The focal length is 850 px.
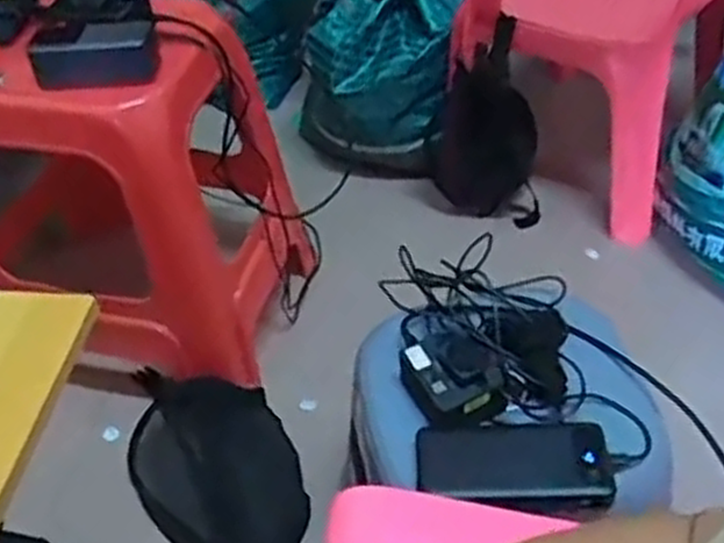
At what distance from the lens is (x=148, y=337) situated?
3.362 ft

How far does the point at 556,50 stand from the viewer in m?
1.193

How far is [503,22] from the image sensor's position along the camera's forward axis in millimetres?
1188

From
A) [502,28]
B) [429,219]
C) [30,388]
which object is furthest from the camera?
[429,219]

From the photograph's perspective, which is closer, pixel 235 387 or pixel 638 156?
pixel 235 387

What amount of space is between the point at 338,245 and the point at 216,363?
0.304 metres

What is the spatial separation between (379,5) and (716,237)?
1.865 feet

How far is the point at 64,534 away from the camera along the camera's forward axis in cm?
105.8

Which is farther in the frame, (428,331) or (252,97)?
(252,97)

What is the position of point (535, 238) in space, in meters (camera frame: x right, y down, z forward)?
(0.269, -0.051, 1.335)

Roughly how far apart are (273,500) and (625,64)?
732mm

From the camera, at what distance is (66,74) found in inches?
35.01

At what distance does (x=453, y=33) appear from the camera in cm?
122.7

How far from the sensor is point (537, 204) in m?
1.325

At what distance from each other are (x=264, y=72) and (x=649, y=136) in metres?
0.705

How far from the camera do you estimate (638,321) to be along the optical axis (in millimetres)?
1314

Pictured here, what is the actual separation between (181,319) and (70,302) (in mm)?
411

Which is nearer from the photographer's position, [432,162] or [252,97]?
[252,97]

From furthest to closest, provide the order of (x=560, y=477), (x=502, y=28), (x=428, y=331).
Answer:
(x=502, y=28)
(x=428, y=331)
(x=560, y=477)

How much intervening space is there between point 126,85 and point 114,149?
69 millimetres

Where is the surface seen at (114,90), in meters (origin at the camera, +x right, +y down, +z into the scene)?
(-0.263, -0.193, 0.895)

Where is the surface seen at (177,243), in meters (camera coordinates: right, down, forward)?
(-0.212, -0.032, 0.973)

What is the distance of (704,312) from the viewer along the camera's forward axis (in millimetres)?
1287
